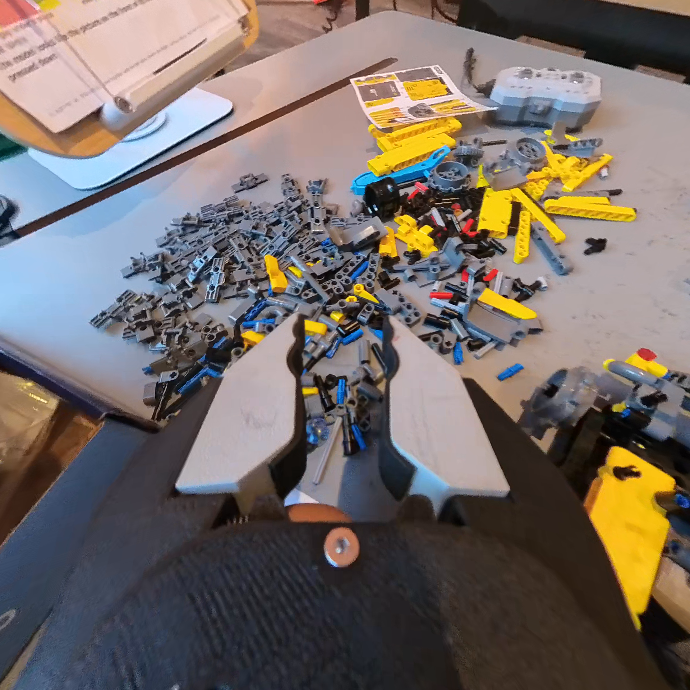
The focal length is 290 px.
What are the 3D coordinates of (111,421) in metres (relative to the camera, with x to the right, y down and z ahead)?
(-0.110, 0.036, 0.137)

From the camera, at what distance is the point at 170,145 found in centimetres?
34.9

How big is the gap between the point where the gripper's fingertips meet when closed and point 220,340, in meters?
0.11

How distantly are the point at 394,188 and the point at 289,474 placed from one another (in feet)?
0.81

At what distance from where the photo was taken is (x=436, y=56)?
429 millimetres

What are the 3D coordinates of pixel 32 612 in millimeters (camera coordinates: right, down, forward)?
(-145, 124, 134)

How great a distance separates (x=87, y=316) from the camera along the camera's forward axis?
0.23 meters

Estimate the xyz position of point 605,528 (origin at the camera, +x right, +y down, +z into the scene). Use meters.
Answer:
(0.104, 0.073, 0.116)

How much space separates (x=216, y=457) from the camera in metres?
0.07

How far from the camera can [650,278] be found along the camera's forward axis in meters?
0.22

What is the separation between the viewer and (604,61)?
0.42 meters

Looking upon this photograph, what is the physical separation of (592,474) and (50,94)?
433 mm

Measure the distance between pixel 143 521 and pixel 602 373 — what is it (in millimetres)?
240

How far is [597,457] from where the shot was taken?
14.5 cm

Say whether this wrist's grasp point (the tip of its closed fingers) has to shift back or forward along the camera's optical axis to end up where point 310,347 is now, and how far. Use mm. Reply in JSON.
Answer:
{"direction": "forward", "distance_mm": 47}

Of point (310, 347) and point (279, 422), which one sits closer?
point (279, 422)

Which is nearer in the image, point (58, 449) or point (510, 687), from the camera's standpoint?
point (510, 687)

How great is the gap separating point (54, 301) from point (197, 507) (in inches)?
11.51

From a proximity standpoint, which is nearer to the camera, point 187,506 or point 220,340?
point 187,506

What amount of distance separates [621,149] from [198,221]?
1.403 feet

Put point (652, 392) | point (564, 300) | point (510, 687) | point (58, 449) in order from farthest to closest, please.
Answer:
point (564, 300), point (58, 449), point (652, 392), point (510, 687)

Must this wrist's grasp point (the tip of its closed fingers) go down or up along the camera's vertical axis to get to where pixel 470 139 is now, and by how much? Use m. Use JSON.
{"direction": "up", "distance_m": 0.213}

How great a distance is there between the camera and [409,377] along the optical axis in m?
0.09

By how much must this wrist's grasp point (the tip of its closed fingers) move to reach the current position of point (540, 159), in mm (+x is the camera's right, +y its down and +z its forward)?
(185, -160, 122)

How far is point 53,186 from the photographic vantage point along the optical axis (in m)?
0.33

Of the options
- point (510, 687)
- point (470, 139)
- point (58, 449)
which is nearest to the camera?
point (510, 687)

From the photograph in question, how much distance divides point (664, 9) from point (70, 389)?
664 millimetres
